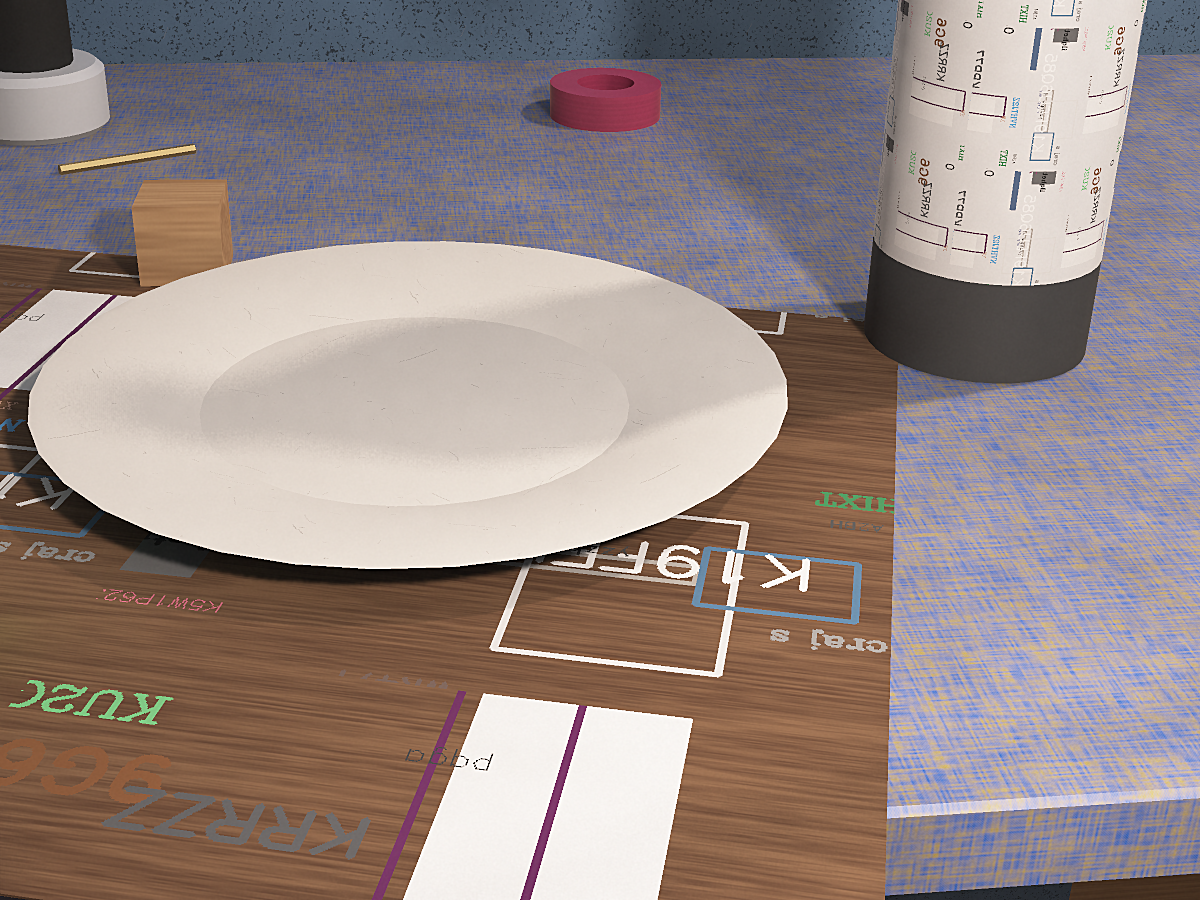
- Need depth of the block at (181, 229) from the camera. (in inches) Tell me briefly.
- That's 27.1 in.
- Given pixel (1171, 681) and the plate at (407, 405), return the one farther from the camera. Tell me briefly.
- The plate at (407, 405), by depth.
- Between pixel (667, 220) and pixel (771, 841), what's closest to the camera? Tell me briefly.
- Pixel (771, 841) is closer.
- Depth reading at pixel (408, 179)? (in inches) Tell me briefly.
- Somewhere near 32.7 in.
- In terms of depth, which comes first from the camera: pixel (59, 69) or pixel (408, 469)? Tell me briefly.
- Pixel (408, 469), by the look of it.
- Camera-to-pixel (1071, 248) range? (in inches) Tell me briefly.
- Depth: 24.1 in.
- The plate at (407, 405) to the block at (181, 229), how far? (in inches) Tell me briefly.
- I get 6.2 in.
